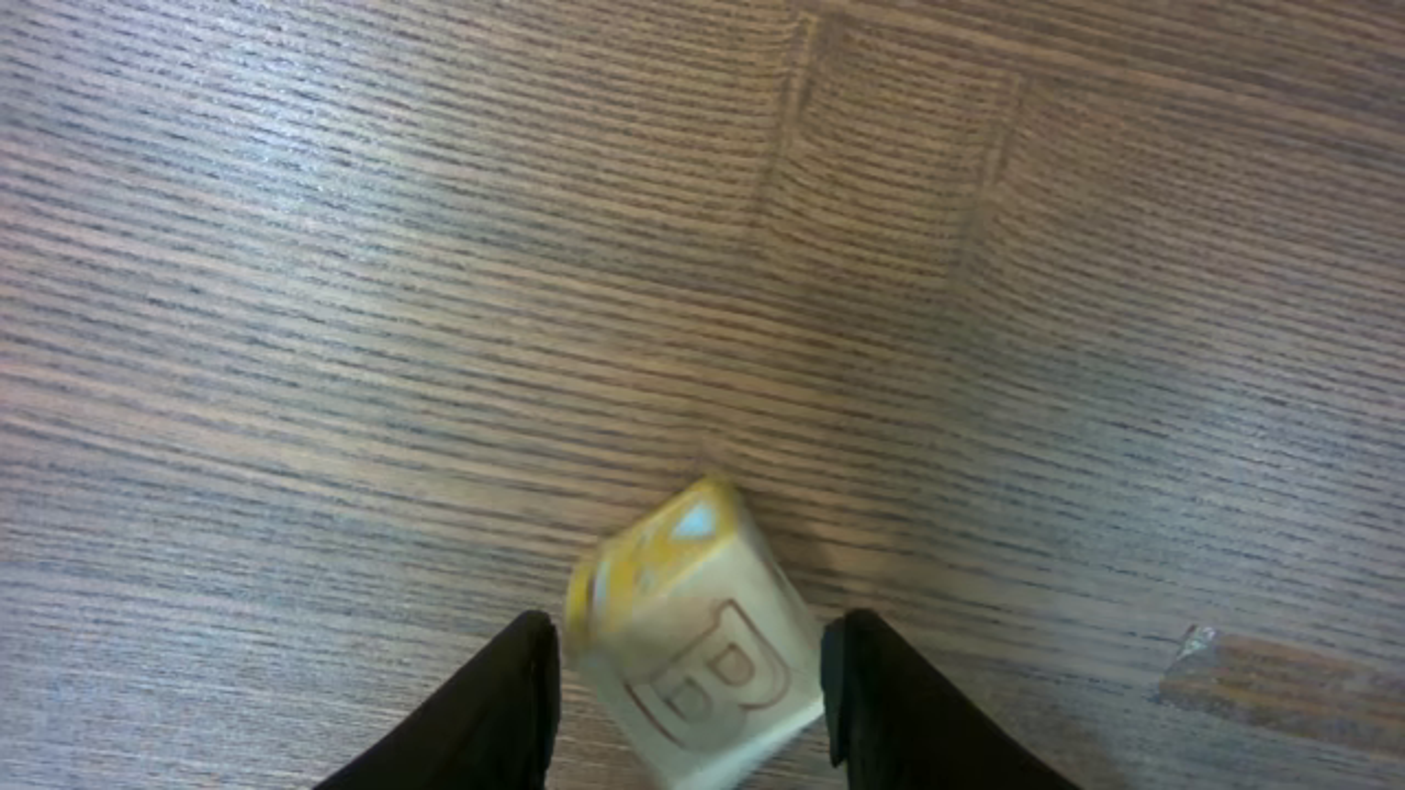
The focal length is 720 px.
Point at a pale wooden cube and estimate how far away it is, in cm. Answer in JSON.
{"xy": [690, 622], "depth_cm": 10.6}
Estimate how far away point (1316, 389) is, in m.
0.132
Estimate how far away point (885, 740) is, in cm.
7.4
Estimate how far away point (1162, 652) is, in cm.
13.7
